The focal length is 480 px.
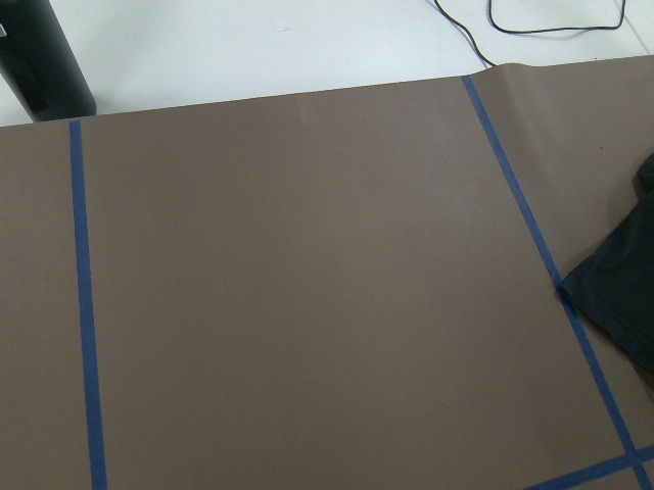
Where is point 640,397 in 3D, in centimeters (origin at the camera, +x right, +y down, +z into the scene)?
(26.9, 12.9, 40.6)

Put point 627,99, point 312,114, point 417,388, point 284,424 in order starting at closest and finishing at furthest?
point 284,424 < point 417,388 < point 312,114 < point 627,99

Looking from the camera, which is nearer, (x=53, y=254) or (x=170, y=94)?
(x=53, y=254)

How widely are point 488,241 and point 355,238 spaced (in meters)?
0.128

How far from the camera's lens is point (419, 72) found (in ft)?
2.163

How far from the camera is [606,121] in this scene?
1.725 ft

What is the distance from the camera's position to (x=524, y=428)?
0.383m

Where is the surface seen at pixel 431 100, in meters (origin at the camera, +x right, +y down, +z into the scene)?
(0.110, -0.156, 0.503)

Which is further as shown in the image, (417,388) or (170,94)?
(170,94)

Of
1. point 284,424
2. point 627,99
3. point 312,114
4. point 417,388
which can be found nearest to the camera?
point 284,424

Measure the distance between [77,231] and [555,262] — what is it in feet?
1.404

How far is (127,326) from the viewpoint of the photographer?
1.222 feet

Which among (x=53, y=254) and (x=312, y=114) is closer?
(x=53, y=254)

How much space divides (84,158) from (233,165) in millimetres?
131

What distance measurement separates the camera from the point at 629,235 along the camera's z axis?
1.510ft

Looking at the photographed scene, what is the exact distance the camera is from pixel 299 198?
1.435 feet

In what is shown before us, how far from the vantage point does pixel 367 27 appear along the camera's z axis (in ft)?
2.227

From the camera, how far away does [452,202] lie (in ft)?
1.502

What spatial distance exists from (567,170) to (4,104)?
0.625m

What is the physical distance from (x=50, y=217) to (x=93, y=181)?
0.047 metres

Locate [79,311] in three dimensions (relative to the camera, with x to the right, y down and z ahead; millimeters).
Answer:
(-194, 50, 372)

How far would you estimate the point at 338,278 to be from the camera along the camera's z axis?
41.2 cm

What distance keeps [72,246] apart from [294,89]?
34.8 centimetres
